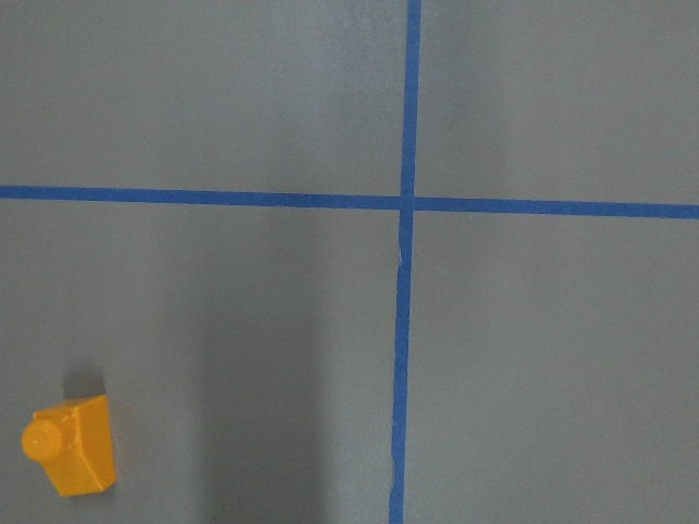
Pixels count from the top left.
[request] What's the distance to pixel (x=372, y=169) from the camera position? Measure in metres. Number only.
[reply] 0.369
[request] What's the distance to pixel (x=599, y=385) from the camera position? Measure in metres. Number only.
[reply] 0.357
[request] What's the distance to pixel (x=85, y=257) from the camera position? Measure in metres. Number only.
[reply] 0.374
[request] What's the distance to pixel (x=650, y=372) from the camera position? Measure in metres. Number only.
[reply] 0.357
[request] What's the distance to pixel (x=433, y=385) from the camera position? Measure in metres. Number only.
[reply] 0.361
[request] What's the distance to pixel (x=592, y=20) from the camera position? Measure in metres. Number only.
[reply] 0.368
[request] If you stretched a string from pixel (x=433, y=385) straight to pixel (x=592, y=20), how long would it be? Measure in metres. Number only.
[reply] 0.290
